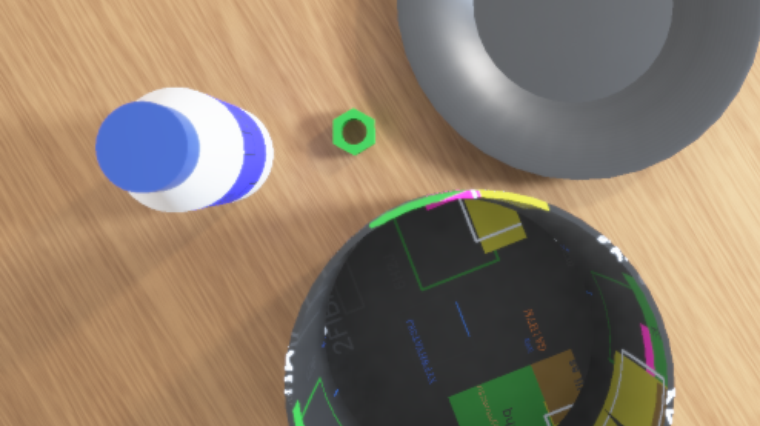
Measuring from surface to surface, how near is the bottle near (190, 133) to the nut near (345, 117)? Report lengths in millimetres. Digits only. 30
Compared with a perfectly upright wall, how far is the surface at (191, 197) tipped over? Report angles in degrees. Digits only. 28
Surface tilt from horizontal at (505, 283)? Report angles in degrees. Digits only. 0
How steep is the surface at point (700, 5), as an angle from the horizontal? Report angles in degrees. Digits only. 24
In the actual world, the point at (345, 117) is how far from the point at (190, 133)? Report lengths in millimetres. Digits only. 94
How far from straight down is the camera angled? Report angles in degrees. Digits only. 4
